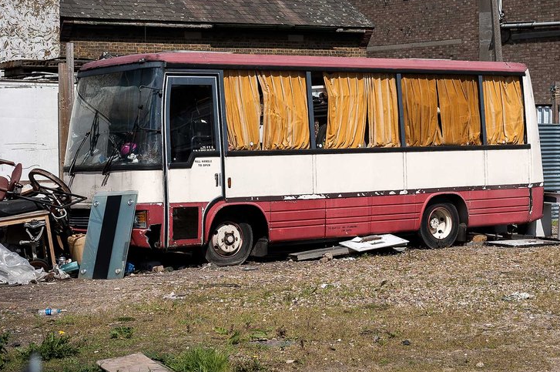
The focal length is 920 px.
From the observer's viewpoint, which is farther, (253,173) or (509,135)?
(509,135)

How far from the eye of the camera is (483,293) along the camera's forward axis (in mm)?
10383

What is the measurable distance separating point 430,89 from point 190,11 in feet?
33.8

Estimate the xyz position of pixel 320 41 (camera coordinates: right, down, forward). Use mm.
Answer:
(1149, -4088, 25799)

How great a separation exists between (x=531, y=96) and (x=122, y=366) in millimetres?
11277

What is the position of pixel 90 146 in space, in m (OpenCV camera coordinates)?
(-2.75, -0.58, 13.62)

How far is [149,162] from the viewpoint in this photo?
502 inches

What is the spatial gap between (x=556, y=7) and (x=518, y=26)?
131cm

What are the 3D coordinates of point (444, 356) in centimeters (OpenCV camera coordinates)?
(135, 141, 754)

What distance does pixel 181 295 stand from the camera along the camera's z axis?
10.7m

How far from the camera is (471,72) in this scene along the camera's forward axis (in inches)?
617

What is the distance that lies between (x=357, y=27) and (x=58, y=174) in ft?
37.5

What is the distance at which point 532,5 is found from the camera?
26.4 m

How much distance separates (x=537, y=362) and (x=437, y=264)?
224 inches

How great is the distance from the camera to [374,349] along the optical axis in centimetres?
786

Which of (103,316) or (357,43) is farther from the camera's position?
(357,43)

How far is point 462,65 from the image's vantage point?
51.0 ft

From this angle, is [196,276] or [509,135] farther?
[509,135]

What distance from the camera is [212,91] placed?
43.4 ft

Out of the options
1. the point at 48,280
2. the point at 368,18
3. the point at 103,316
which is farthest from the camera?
the point at 368,18

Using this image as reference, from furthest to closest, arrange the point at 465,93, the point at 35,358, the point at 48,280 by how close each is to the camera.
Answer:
1. the point at 465,93
2. the point at 48,280
3. the point at 35,358

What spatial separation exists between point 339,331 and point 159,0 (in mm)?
16969

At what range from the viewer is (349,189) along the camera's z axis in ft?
46.6
